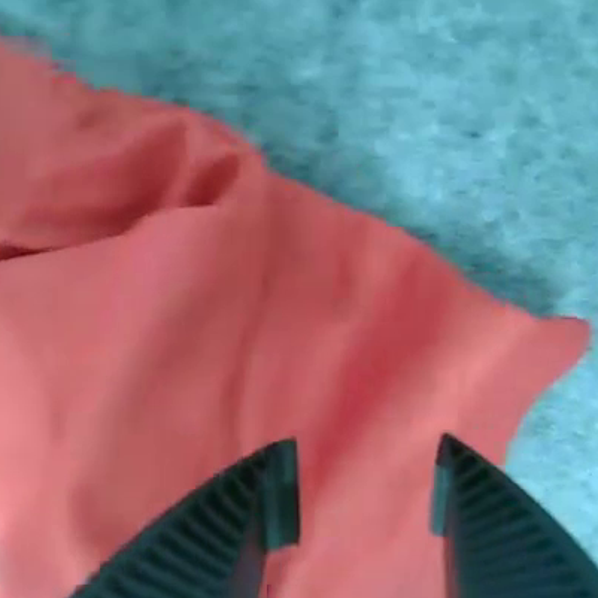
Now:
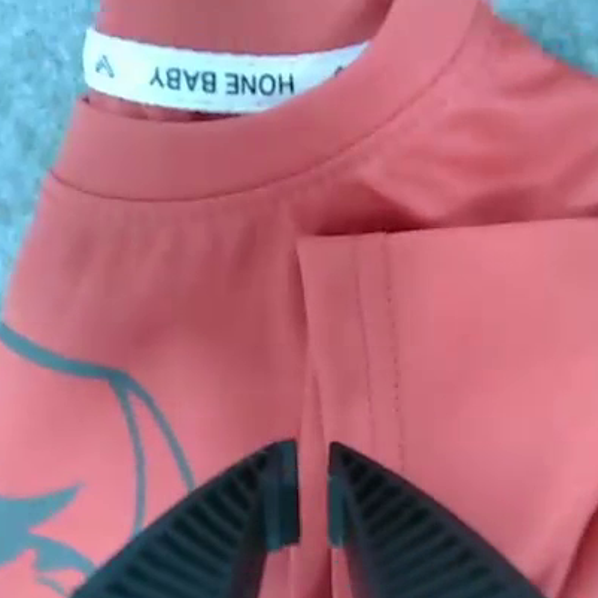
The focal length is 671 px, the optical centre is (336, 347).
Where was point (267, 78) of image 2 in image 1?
out of view
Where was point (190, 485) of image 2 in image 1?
out of view
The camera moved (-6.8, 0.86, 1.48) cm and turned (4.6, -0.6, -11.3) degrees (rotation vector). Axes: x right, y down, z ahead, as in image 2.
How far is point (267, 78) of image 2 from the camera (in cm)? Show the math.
In image 1: out of view, so can't triangulate
Estimated depth ≈ 12.5 cm
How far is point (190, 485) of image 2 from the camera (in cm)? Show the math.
In image 1: out of view, so can't triangulate
Estimated depth ≈ 16.3 cm
